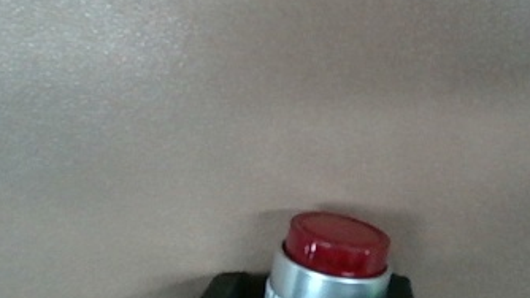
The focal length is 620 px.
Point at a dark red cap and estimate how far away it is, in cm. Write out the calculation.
Pixel: (329, 243)
Edge pixels: (290, 233), (387, 257)
Apparent size = sqrt((387 - 290)^2 + (257 - 233)^2) = 100 px
True size: about 2.2 cm
Depth = focal length * true size / apparent size = 620 * 2.2 / 100 = 13.6 cm
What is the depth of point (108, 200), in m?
0.153
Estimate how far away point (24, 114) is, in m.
0.149
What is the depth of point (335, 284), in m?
0.131
